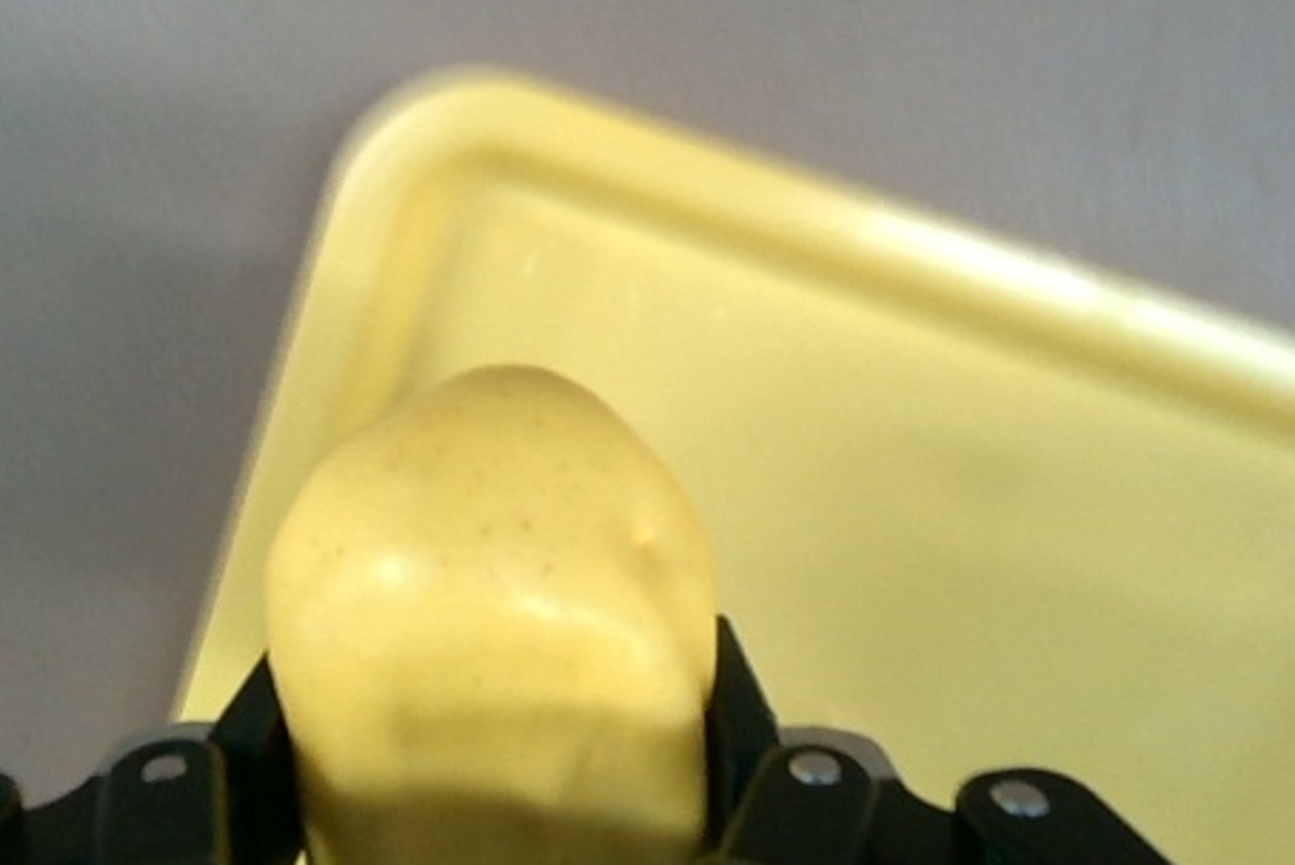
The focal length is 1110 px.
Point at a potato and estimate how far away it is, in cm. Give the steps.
Position in the image: (494, 595)
Opposite edges: (275, 669), (711, 669)
Span in the image = 711 - 275 = 436 px
Actual span: about 5.2 cm
Depth = focal length * actual span / span in the image = 1110 * 5.2 / 436 = 13.2 cm
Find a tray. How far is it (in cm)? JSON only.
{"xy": [1096, 529], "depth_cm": 29.3}
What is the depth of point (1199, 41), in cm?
27.6
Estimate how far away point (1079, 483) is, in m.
0.292
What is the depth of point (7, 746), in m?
0.316
